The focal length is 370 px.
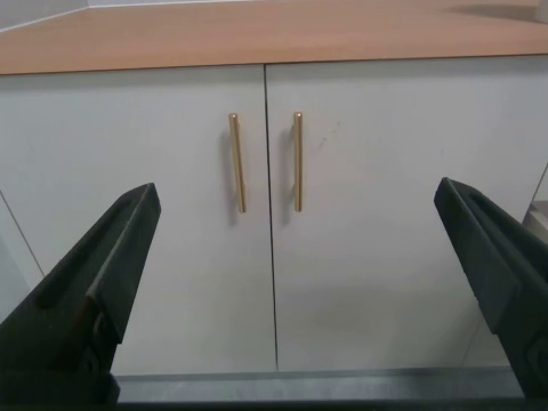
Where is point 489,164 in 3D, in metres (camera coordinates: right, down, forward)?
(0.301, -0.056, 0.521)

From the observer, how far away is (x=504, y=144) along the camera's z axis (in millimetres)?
503

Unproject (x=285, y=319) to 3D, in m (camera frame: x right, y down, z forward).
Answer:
(0.022, 0.214, 0.700)

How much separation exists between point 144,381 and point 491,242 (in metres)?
0.975

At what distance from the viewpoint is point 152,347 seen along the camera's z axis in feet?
2.422

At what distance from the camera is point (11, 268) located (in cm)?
59.7

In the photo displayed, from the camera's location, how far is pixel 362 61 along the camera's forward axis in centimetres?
43.5

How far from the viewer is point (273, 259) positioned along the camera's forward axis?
613mm

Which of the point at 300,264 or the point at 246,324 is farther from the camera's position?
the point at 246,324

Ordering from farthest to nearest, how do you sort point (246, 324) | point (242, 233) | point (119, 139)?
point (246, 324), point (242, 233), point (119, 139)

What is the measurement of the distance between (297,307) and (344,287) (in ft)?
0.316

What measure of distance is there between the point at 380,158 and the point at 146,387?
2.539 feet

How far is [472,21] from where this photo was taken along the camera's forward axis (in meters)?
0.543

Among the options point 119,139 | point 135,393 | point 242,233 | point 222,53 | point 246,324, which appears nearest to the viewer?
point 222,53

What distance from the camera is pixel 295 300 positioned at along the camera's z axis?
0.671 m

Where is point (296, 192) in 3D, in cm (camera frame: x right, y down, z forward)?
(3.0, -1.8, 51.6)

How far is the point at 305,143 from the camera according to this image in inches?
19.48

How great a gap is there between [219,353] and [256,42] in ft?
1.942

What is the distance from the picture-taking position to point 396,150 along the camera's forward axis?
1.653ft

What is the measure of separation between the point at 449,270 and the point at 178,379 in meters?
0.666

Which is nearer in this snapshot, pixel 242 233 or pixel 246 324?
pixel 242 233

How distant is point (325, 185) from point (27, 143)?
40.5 cm

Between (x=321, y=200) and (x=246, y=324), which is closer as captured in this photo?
(x=321, y=200)
